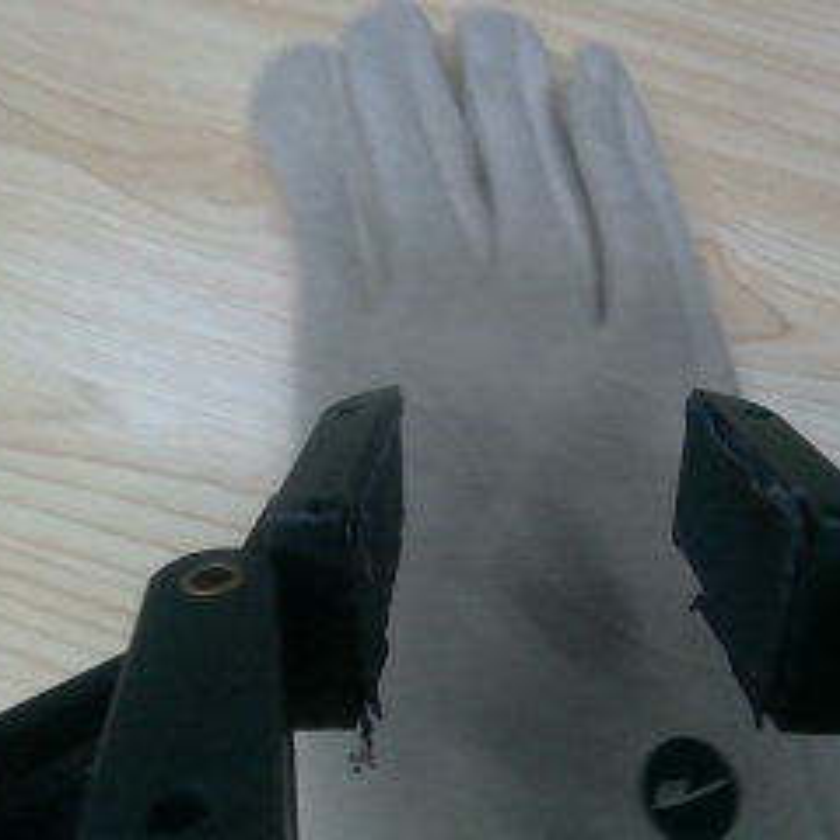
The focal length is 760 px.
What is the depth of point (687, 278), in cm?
15.2
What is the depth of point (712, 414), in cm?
9.5
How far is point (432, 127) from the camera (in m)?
0.156
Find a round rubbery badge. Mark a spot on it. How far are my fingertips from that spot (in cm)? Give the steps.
Where the fingertips would meet: pixel (528, 463), depth ~ 11.2 cm
Round rubbery badge: pixel (687, 771), depth ~ 11.6 cm
Ahead = object depth - fingertip depth = 11.6 - 11.2 = 0.4 cm
Right of the fingertips ~ 2.5 cm
Down from the fingertips ~ 4.7 cm
Straight-line distance = sqrt(ahead**2 + right**2 + down**2) = sqrt(0.4**2 + 2.5**2 + 4.7**2) = 5.3 cm
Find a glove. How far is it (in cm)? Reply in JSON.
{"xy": [502, 285], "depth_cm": 14.6}
